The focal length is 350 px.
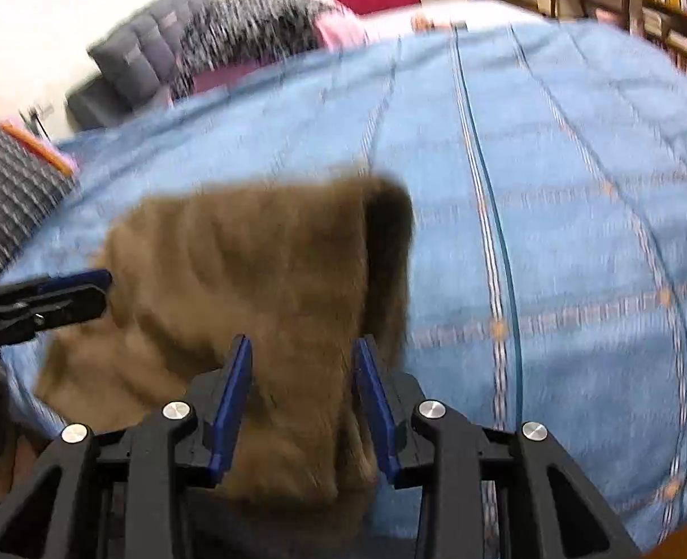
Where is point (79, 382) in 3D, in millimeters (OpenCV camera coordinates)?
(-190, 81, 193)

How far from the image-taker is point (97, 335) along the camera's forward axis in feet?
0.702

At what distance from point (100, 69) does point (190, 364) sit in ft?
5.335

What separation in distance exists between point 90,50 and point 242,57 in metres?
0.749

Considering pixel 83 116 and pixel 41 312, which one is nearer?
pixel 41 312

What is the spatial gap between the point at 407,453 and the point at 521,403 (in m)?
0.129

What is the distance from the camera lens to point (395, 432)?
0.079 meters

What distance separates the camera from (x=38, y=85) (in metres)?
0.852

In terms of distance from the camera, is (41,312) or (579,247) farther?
(579,247)

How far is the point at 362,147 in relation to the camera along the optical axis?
1.363 ft

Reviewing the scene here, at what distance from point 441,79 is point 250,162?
1.140ft

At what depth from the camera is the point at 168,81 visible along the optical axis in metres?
1.418

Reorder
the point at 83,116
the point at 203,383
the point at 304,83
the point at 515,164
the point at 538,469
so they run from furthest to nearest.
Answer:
1. the point at 83,116
2. the point at 304,83
3. the point at 515,164
4. the point at 203,383
5. the point at 538,469

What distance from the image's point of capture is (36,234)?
58.8cm

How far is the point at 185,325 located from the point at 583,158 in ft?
1.249

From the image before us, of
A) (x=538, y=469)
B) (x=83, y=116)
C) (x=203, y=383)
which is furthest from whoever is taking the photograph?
(x=83, y=116)

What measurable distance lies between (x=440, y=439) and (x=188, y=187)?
52.8cm

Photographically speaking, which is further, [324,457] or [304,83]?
[304,83]

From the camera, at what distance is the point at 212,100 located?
70.8 cm

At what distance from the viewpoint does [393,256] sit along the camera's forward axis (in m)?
0.177

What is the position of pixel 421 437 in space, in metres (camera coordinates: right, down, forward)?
(0.020, 0.038, 0.077)

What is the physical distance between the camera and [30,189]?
58.9cm

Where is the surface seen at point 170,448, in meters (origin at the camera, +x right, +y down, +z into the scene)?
(-0.036, 0.038, 0.063)
